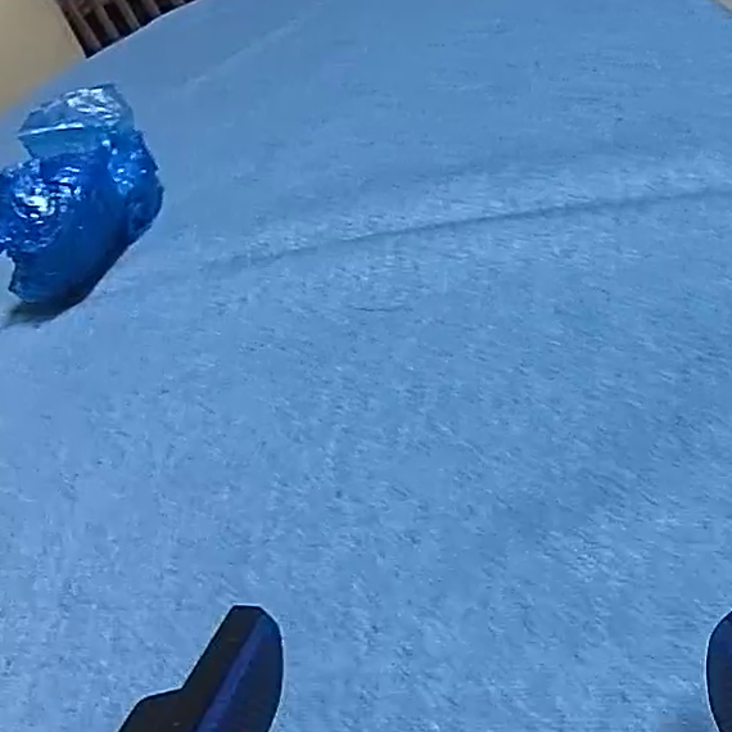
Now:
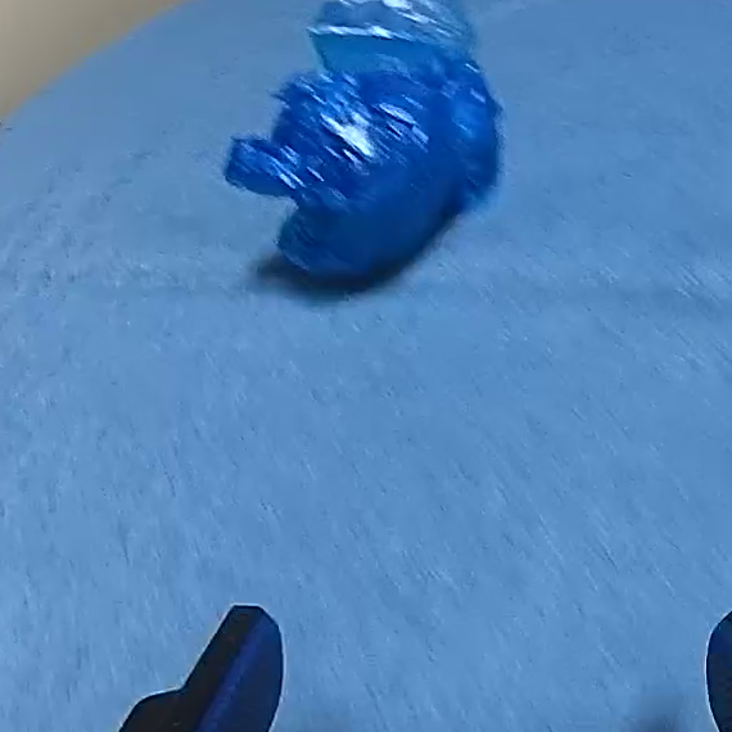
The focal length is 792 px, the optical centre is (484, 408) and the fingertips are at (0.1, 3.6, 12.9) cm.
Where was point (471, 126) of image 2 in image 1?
[129, 178]
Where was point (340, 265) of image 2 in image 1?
[43, 291]
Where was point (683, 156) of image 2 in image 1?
[278, 160]
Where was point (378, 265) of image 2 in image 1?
[71, 287]
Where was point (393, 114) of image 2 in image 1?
[62, 181]
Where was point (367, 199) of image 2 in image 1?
[47, 241]
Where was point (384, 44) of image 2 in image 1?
[66, 133]
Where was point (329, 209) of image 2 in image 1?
[27, 254]
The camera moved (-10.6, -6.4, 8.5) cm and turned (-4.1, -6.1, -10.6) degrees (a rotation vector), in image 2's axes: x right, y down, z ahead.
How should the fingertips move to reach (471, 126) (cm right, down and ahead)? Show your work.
In image 1: (129, 178)
Lens distortion: too large to triangulate
Estimated depth ≈ 26.4 cm
Right of the camera ≈ -0.5 cm
Down from the camera ≈ -9.8 cm
Offset = (right, down, depth) - fingertips = (-0.5, -9.8, 26.4) - (0.1, 3.6, 12.9) = (-0.6, -13.4, 13.5) cm
Between the fingers? no
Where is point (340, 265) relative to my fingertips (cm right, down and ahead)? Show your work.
In image 1: (43, 291)
Lens distortion: too large to triangulate
Estimated depth ≈ 25.4 cm
Right of the camera = (x - centre x) * depth / focal length = (340 - 484) * 25.4 / 792 = -4.6 cm
Down from the camera = (y - centre y) * depth / focal length = (265 - 408) * 25.4 / 792 = -4.6 cm
Offset = (right, down, depth) - fingertips = (-4.6, -4.6, 25.4) - (0.1, 3.6, 12.9) = (-4.7, -8.2, 12.5) cm
Between the fingers? no
